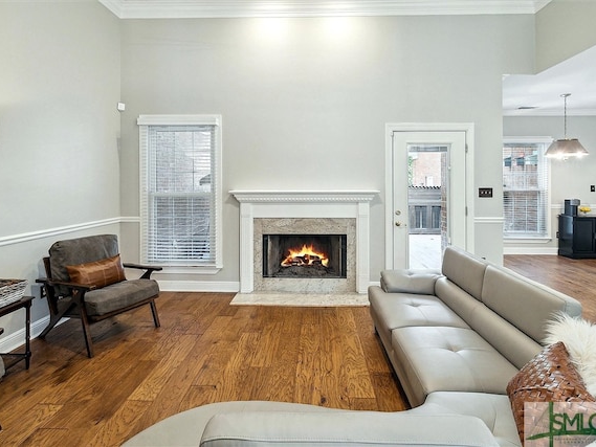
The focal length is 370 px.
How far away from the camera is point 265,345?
123 inches

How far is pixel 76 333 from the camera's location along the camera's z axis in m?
3.43

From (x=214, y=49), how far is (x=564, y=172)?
708cm

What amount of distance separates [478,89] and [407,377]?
3.95 m

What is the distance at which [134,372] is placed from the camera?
8.74 feet

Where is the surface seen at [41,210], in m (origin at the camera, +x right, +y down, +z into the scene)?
(-2.31, -0.11, 3.36)

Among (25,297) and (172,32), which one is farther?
(172,32)

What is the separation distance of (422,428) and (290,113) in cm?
429

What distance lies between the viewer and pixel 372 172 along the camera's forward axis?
4.69 m

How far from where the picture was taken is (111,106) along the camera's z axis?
4506mm

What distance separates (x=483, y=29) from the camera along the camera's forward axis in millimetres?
4564

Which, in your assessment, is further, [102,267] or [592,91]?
[592,91]

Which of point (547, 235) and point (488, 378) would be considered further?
point (547, 235)

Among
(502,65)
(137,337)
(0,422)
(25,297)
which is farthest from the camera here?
(502,65)

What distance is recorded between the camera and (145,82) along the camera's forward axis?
15.4 ft

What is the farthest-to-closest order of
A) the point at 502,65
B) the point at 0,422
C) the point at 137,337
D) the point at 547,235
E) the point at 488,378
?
the point at 547,235 > the point at 502,65 > the point at 137,337 > the point at 0,422 > the point at 488,378

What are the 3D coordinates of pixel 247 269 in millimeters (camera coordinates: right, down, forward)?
(-638, 584, 4740)

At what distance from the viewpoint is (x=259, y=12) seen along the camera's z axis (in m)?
4.60

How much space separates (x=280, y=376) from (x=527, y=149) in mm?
7347

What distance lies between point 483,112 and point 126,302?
14.7 feet

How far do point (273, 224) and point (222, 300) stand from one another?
3.69ft

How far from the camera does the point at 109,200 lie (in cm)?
453

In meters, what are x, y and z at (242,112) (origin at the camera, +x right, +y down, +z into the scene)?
(-0.70, -1.39, 4.70)
